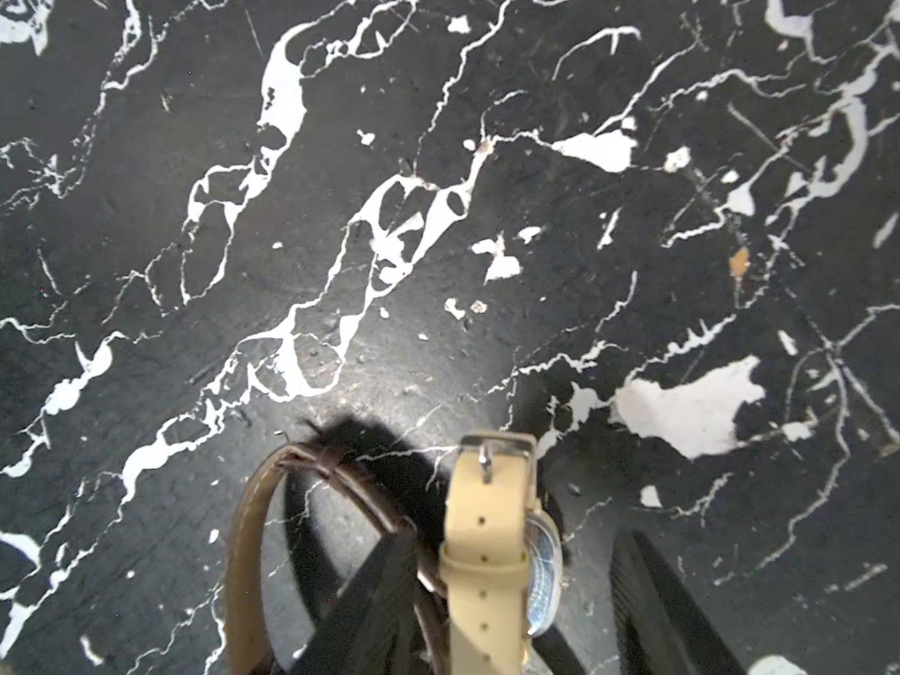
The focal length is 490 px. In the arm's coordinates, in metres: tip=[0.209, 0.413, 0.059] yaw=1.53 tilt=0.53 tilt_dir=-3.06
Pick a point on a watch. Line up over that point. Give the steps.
Watch: pixel (487, 591)
Spot straight below the gripper: (522, 555)
Gap right in the picture: about -0.006 m
Gap up in the picture: about -0.004 m
Picture right, in the arm's axes = (cos(yaw), sin(yaw)) = (cos(1.53), sin(1.53)) = (0.041, 0.999)
Picture up, in the arm's axes = (-sin(yaw), cos(yaw)) = (-0.999, 0.041)
Move = gap right * picture right + gap up * picture up = -0.006 * (0.041, 0.999) + (-0.004) * (-0.999, 0.041) = (0.004, -0.006) m
Target = tip + move = (0.209, 0.413) + (0.004, -0.006) = (0.213, 0.407) m
Distance to move = sqrt(0.004^2 + (-0.006)^2) = 0.007 m
Lined up before the move (within 0.02 m)? 0.007 < 0.02, so yes
